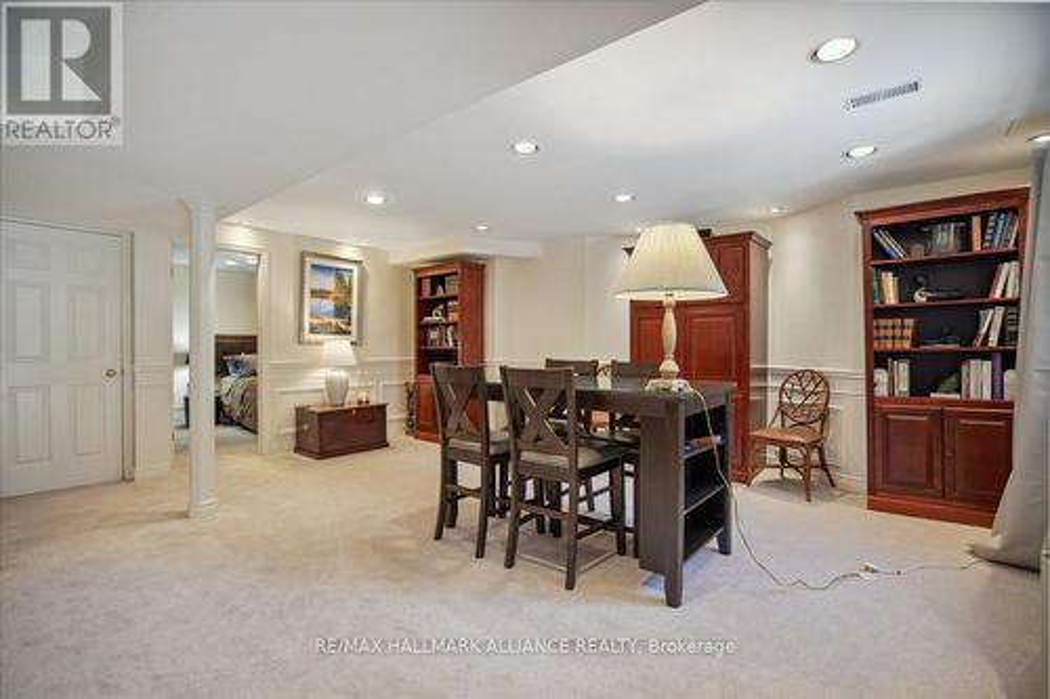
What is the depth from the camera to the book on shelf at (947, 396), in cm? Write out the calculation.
Edge pixels: (929, 395), (961, 396)
Actual size parallel to the image plane ≈ 19.8 cm
Size in the image = √((961 - 929)² + (396 - 395)²) = 32 px
Focal length ≈ 500 px
Distance = focal length · actual size / size in the image = 500 · 19.8 / 32 = 309.4 cm
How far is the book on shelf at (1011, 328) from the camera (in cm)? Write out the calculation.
Edge pixels: (1013, 306), (1009, 346)
Actual size parallel to the image plane ≈ 24.6 cm
Size in the image = √((1013 - 1009)² + (346 - 306)²) = 40 px
Distance = focal length · actual size / size in the image = 500 · 24.6 / 40 = 307.5 cm
